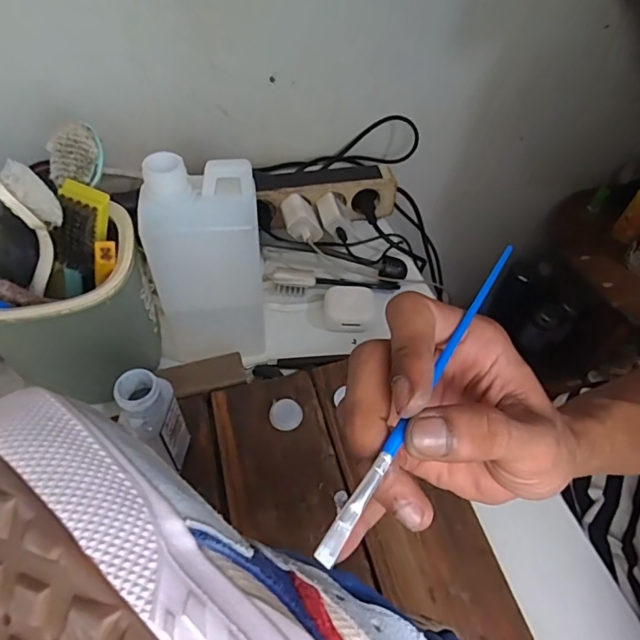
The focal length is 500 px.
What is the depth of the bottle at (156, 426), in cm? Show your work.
Endpoints: (115, 383), (189, 444)
Physical size ≈ 6.9 cm
Apparent size = √((189 − 115)² + (444 − 383)²) = 96 px
Distance = focal length × physical size / apparent size = 500 × 6.9 / 96 = 35.9 cm
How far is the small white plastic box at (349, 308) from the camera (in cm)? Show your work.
Endpoints: (323, 308), (375, 308)
Physical size ≈ 5.6 cm
Apparent size = 375 − 323 = 52 px
Distance = focal length × physical size / apparent size = 500 × 5.6 / 52 = 53.8 cm
